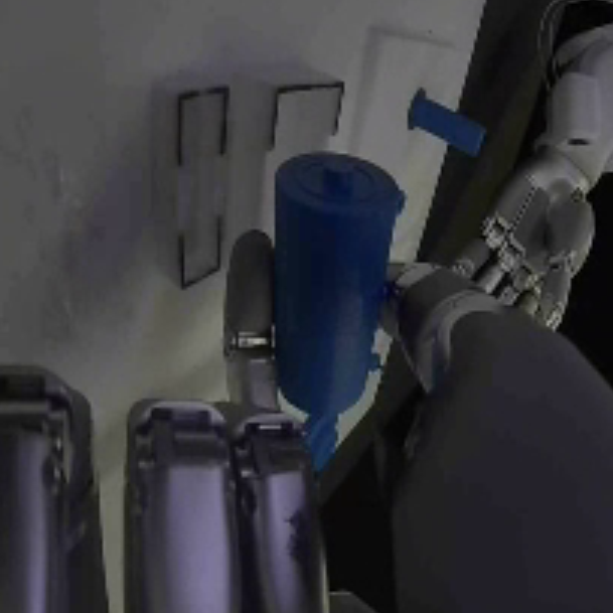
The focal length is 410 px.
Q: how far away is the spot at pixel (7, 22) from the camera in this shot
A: 7.4 cm
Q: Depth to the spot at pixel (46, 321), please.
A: 11.3 cm
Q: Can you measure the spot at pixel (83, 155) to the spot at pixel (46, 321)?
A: 4.2 cm
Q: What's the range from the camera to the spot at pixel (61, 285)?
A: 11.4 cm
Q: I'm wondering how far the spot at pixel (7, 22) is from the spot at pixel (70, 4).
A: 1.7 cm
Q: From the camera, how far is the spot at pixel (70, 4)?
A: 8.5 cm
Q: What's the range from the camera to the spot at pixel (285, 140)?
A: 14.9 cm
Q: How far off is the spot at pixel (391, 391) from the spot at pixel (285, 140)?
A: 44.1 cm
